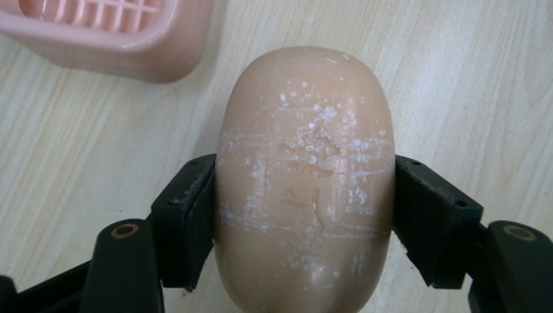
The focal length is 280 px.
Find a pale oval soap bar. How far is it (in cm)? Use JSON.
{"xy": [305, 178], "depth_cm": 7.3}
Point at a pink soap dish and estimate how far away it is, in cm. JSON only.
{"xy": [133, 38], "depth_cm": 10.6}
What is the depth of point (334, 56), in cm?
8.3
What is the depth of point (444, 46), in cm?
14.1
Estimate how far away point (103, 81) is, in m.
0.140
